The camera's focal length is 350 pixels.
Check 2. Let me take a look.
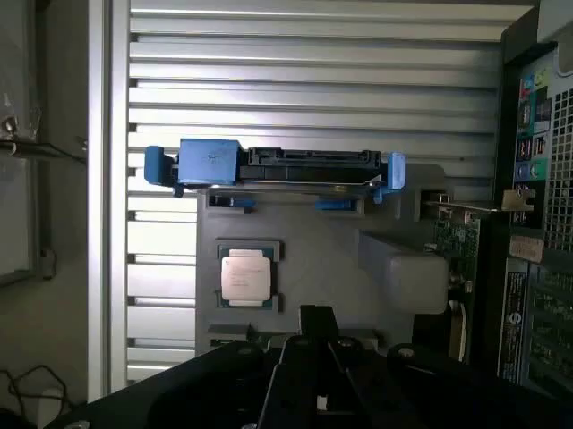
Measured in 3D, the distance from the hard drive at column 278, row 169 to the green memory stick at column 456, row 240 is 15.9 cm.
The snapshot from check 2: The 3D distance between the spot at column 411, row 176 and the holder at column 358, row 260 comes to 8.8 cm.
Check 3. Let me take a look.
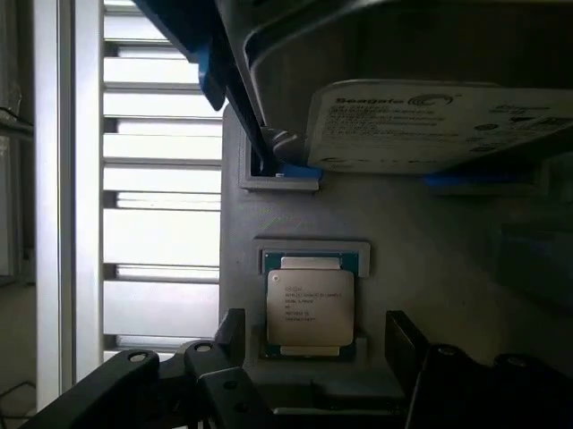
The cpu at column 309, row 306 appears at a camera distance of 16.8 cm.
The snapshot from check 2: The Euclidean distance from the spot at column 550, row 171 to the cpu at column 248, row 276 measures 24.2 cm.
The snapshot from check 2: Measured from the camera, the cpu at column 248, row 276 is 29.8 cm away.
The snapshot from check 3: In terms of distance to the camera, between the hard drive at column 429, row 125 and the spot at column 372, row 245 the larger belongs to the spot at column 372, row 245.
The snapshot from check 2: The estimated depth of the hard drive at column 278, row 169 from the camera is 16.1 cm.
